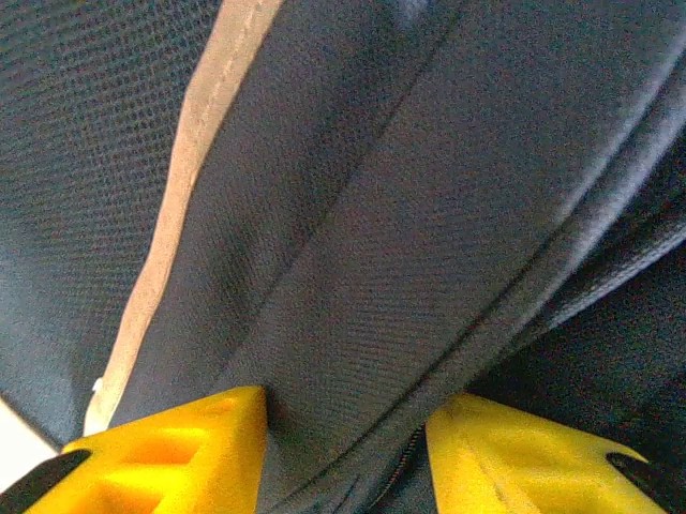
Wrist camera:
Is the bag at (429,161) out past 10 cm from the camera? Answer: No
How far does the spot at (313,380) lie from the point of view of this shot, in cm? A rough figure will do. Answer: 9 cm
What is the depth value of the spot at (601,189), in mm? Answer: 56 mm
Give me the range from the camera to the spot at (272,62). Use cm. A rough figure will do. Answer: 7 cm
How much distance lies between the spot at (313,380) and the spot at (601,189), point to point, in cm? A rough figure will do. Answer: 6 cm
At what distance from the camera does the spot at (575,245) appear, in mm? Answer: 58 mm
